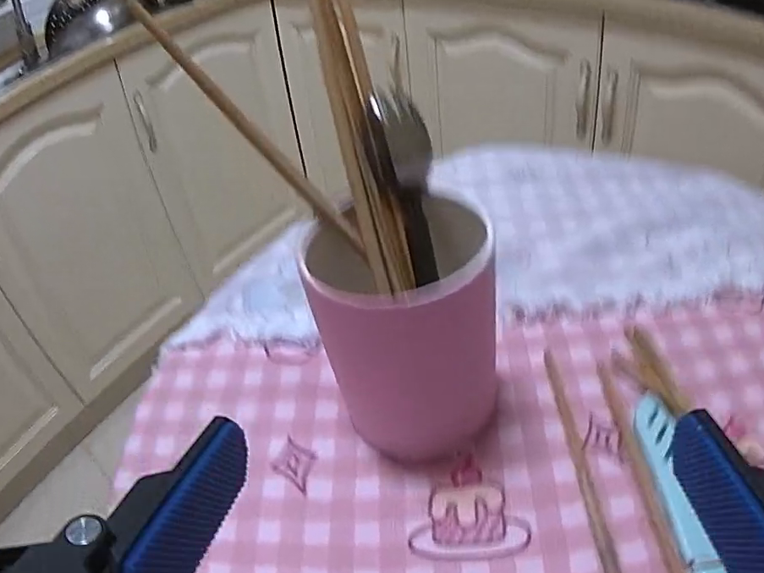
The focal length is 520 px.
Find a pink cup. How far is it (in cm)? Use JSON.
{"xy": [412, 360], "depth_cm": 20.0}
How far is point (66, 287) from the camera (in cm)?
87.3
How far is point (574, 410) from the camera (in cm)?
26.5
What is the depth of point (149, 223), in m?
1.026
